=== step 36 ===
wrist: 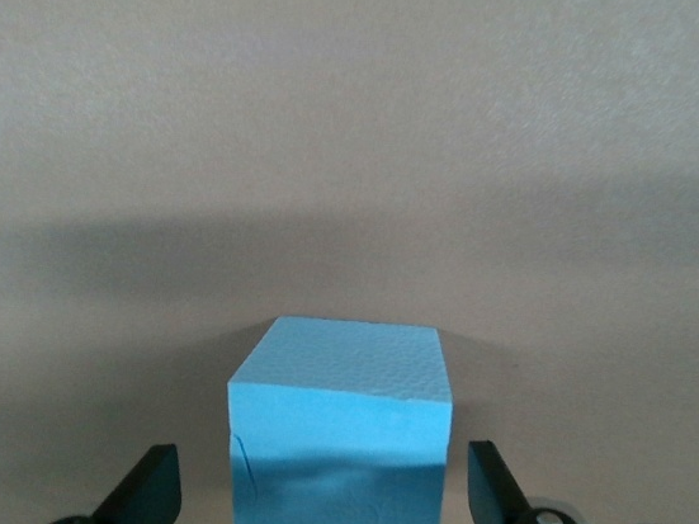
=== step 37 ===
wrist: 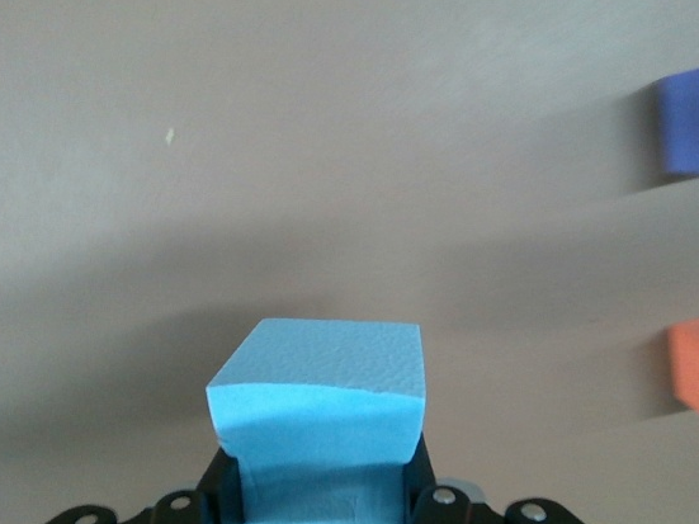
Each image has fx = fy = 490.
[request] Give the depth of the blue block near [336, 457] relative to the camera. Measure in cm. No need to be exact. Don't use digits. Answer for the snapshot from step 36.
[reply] thirteen centimetres
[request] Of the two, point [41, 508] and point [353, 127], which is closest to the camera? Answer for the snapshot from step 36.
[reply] point [353, 127]
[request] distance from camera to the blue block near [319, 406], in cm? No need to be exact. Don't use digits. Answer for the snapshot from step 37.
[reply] thirteen centimetres
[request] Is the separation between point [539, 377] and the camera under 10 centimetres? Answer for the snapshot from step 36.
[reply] nope
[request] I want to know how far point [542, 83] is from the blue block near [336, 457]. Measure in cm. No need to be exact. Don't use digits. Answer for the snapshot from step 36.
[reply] thirteen centimetres
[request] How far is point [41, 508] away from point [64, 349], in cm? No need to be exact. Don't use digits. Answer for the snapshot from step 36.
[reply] eight centimetres
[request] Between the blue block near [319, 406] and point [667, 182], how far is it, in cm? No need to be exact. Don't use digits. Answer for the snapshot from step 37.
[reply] thirty centimetres
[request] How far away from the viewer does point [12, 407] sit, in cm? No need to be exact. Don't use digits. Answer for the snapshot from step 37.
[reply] thirty-six centimetres
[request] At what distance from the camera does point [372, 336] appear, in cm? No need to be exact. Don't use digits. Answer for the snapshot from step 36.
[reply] sixteen centimetres
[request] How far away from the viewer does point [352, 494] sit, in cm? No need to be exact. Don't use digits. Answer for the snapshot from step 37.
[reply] thirteen centimetres
